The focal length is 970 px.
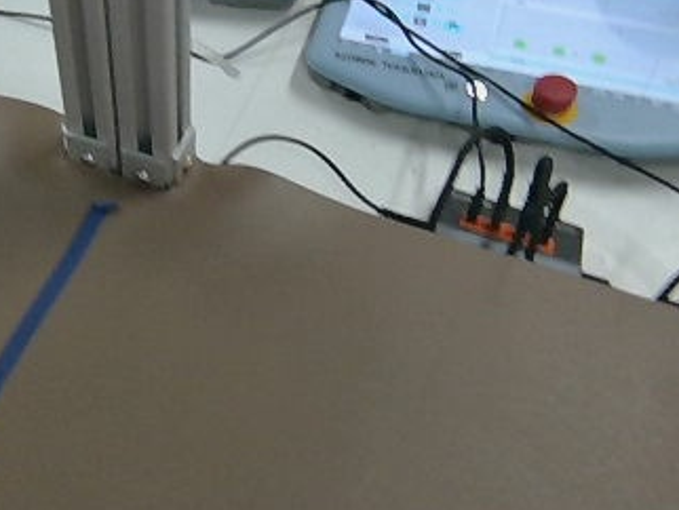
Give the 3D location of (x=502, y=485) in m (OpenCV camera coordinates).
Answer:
(0.068, 0.097, 0.439)

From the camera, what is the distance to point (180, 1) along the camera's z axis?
1.324 ft

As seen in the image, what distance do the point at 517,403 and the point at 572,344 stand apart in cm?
3.9

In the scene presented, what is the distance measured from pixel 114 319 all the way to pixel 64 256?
44 millimetres

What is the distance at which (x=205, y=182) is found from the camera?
0.497 meters

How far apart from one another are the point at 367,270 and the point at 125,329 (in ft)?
0.393

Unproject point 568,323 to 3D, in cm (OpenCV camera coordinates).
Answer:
(10.4, 3.1, 47.4)

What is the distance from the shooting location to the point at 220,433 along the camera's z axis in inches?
17.39

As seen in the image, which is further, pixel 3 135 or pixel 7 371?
pixel 3 135

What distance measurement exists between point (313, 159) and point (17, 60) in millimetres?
225

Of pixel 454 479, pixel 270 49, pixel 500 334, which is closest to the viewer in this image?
pixel 454 479

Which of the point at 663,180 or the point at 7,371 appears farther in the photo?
the point at 663,180

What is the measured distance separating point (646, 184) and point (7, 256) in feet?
1.243

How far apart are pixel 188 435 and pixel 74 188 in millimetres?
143

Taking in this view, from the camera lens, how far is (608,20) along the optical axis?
0.662m

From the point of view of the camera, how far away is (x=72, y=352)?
45.5 cm

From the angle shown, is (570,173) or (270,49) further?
(270,49)

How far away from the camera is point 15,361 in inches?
17.75

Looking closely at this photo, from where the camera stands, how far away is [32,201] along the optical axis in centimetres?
48.8

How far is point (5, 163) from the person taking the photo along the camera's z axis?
49.7 centimetres

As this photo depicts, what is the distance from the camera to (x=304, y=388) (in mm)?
453

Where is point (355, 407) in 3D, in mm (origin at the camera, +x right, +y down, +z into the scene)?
(6, 68, 451)

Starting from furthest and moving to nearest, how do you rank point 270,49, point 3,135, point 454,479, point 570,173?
point 270,49 → point 570,173 → point 3,135 → point 454,479
